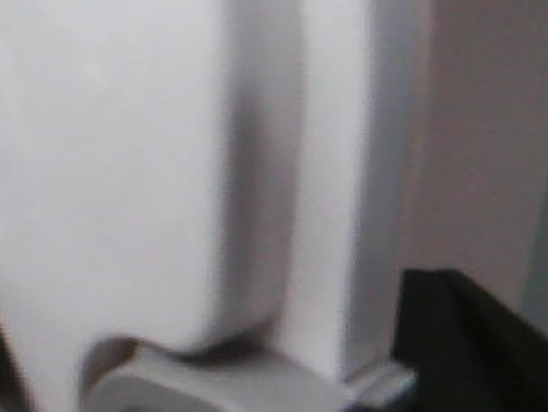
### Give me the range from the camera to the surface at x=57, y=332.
4.1 in

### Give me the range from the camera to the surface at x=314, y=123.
3.4 in

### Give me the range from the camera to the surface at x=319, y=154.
3.4 in

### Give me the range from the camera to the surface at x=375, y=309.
3.7 in

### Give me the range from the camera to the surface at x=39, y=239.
3.9 in

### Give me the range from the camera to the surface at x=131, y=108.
3.4 in

